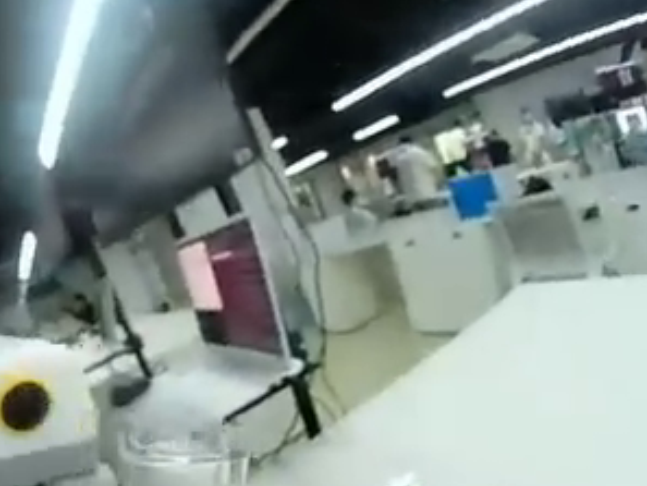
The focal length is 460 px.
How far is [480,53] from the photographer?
501.6cm

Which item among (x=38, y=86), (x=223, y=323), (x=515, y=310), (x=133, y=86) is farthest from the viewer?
(x=38, y=86)

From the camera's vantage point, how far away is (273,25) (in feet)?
11.68

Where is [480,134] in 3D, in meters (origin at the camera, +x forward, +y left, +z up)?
(4.959, -1.821, 1.270)

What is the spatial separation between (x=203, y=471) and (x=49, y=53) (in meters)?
2.74

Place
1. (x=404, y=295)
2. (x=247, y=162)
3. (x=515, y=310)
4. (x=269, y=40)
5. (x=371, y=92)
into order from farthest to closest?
1. (x=371, y=92)
2. (x=269, y=40)
3. (x=404, y=295)
4. (x=515, y=310)
5. (x=247, y=162)

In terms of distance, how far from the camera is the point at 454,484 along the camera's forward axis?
0.48 metres

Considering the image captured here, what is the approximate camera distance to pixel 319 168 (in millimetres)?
5334

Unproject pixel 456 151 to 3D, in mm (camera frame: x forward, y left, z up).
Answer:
(5090, -1550, 1073)

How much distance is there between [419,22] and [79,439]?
15.687ft

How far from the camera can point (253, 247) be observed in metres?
0.69

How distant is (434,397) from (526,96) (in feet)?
16.30

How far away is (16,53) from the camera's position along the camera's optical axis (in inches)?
77.19

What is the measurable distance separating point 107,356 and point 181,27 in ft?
4.07

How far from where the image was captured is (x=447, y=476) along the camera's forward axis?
0.50 m

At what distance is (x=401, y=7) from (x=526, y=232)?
9.151 feet

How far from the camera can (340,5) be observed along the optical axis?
11.724ft

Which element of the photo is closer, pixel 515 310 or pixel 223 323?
pixel 223 323

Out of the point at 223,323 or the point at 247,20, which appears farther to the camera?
the point at 247,20

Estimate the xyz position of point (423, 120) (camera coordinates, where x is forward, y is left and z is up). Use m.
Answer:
(5.367, -1.257, 1.473)

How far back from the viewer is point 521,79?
4.71 m

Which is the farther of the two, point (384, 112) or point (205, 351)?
point (384, 112)

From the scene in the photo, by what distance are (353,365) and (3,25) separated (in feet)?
9.49
